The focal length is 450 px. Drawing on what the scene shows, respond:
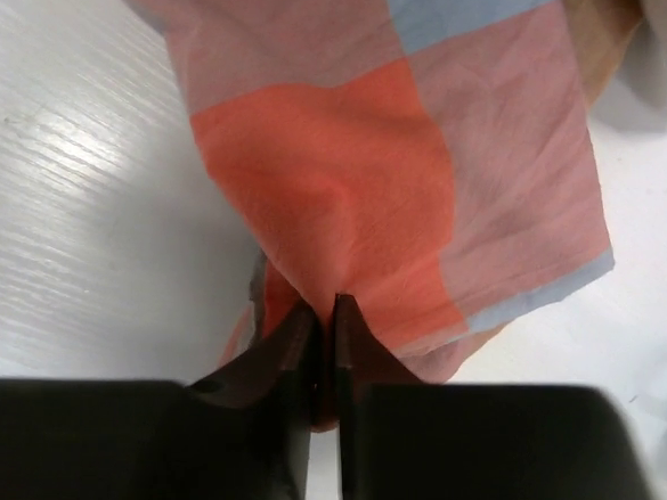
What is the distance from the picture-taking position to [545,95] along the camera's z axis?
0.608 feet

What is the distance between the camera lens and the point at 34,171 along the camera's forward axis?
135 mm

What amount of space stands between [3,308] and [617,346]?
0.960 ft

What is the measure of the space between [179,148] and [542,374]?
20.7 centimetres

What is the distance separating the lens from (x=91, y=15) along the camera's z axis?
5.36 inches

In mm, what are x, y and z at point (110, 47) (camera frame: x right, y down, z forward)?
(-69, -63, 139)

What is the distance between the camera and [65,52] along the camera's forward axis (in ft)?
0.442

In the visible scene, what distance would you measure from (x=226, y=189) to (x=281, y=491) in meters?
0.097

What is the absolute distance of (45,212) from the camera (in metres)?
0.137

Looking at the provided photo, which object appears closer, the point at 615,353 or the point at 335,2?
the point at 335,2

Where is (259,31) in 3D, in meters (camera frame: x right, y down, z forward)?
(-0.025, -0.073, 0.149)

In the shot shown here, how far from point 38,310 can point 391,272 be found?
0.114 meters

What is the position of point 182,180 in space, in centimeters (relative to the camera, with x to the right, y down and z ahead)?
(-5.0, -2.3, 15.1)

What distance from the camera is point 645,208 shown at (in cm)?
24.8

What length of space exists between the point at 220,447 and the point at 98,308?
115mm

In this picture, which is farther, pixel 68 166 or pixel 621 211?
pixel 621 211

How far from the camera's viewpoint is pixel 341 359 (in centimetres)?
9.2

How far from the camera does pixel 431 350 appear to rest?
7.21 inches

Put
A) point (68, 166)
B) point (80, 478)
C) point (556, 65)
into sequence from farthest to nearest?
point (556, 65), point (68, 166), point (80, 478)

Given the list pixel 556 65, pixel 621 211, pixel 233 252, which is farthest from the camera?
pixel 621 211

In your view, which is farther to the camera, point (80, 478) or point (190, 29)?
point (190, 29)

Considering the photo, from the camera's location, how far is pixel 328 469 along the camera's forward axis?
7.36 inches

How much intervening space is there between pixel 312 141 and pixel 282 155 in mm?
12
